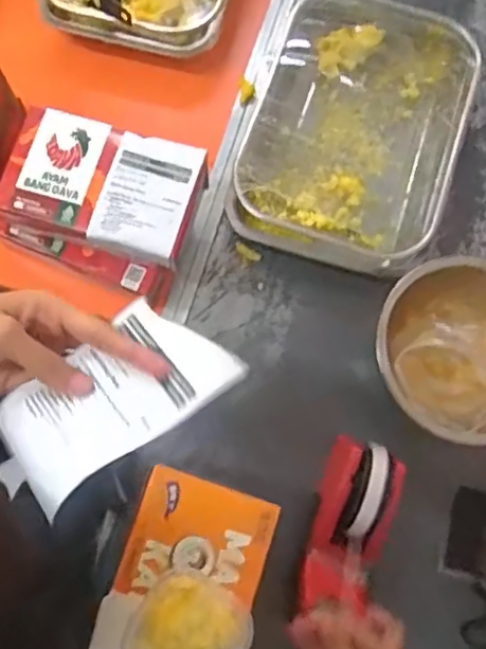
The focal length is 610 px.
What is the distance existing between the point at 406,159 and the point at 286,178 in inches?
5.38

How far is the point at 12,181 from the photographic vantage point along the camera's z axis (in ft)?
1.815

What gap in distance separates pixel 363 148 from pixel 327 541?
0.419 metres

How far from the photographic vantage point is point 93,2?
0.694 metres

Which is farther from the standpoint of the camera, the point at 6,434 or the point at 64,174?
the point at 64,174

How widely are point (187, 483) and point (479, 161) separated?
49.1cm

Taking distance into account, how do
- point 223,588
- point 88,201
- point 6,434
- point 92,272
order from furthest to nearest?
point 92,272, point 88,201, point 223,588, point 6,434

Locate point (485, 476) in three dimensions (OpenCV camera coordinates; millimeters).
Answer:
(247, 155, 650)

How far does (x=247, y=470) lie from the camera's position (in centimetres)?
64.8

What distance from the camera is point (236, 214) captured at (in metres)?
0.643

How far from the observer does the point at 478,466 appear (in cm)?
65.4

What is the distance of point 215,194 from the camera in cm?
68.9

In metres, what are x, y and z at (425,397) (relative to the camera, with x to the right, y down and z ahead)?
(0.184, 0.073, 0.638)

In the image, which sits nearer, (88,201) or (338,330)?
(88,201)

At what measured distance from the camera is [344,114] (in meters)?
0.706

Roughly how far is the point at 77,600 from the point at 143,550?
0.229 feet

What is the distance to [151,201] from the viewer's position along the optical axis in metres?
0.552

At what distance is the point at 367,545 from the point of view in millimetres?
562

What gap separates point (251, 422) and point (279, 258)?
0.594 ft

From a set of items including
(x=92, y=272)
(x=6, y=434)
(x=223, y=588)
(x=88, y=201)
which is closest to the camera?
(x=6, y=434)

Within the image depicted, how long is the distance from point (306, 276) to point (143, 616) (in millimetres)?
374

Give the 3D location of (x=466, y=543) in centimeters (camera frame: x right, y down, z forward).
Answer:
(22.0, 21.6, 63.2)

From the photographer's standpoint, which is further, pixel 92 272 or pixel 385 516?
pixel 92 272
